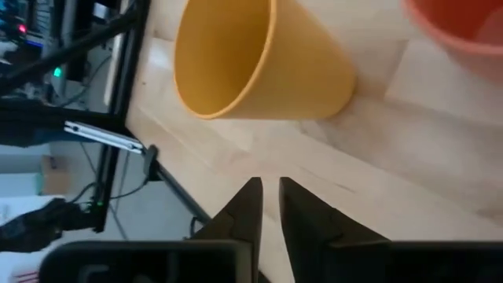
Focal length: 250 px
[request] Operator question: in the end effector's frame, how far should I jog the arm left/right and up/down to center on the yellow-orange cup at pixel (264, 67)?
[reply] Go 0.3 centimetres left and 4.8 centimetres up.
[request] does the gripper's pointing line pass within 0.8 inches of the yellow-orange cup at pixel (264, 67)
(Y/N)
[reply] N
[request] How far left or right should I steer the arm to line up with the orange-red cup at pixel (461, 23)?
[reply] My estimate is 10.8 centimetres right.
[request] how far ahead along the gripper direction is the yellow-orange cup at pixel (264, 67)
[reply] Still 2.2 centimetres.
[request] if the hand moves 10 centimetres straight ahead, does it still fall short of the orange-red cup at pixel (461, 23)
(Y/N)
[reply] N
